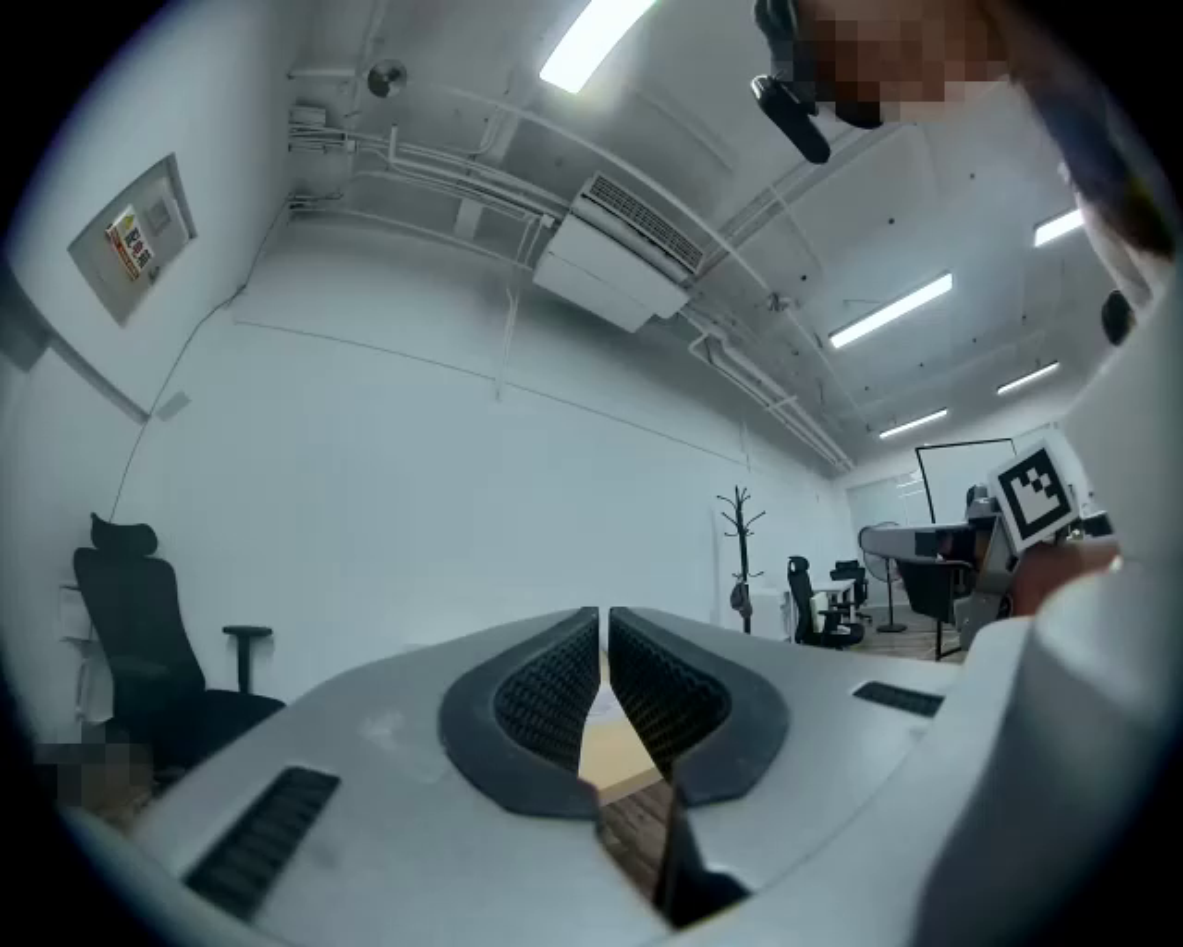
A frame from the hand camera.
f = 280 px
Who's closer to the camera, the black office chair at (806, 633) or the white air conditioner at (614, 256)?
The white air conditioner.
